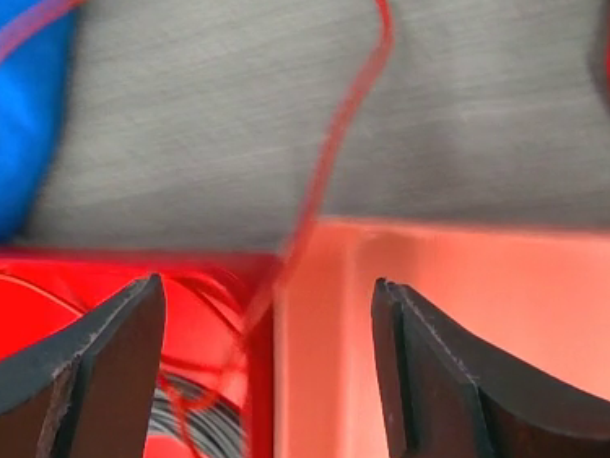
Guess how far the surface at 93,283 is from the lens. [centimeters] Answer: 27.1
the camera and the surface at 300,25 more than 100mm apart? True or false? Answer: true
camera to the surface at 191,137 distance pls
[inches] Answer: 10.1
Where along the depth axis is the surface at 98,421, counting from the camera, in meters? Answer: 0.096
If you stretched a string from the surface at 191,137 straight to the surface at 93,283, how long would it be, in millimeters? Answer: 77
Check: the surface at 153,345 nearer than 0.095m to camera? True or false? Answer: false
